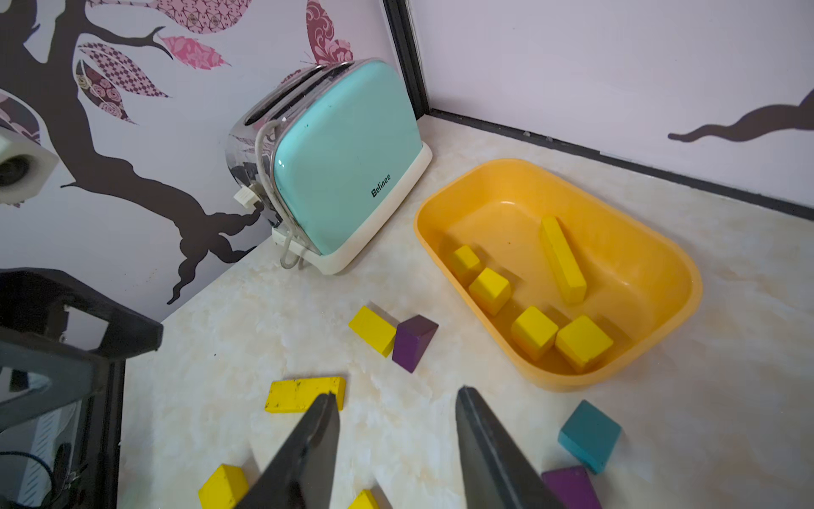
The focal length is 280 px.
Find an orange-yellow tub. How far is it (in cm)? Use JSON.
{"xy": [687, 287], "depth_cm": 21.9}
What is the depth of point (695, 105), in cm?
32.5
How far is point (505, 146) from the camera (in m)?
0.480
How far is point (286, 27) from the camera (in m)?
0.468
